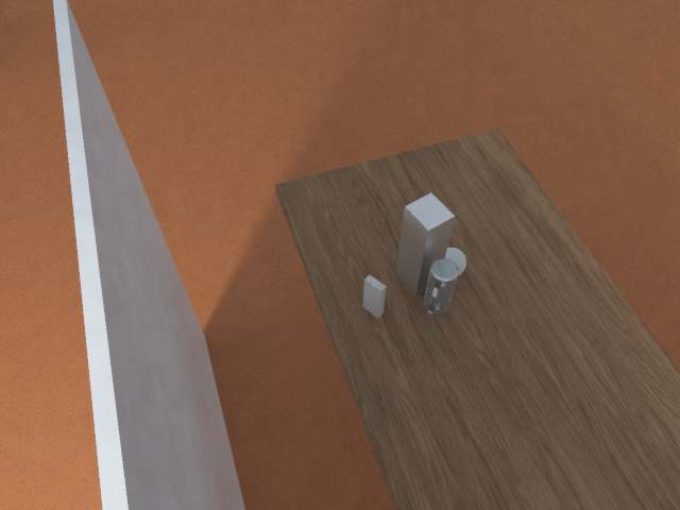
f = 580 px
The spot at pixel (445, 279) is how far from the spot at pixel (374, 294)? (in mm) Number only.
142
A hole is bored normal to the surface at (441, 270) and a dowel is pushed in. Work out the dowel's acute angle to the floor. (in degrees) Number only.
89
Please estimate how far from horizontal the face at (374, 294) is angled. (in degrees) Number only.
90
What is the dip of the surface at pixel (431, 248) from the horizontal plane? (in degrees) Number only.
90
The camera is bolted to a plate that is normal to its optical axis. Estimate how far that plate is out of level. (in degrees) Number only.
36
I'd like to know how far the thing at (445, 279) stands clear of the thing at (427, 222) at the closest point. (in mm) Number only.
13
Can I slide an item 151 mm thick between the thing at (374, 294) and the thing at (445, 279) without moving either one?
Nope.
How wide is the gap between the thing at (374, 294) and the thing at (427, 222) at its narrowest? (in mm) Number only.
81
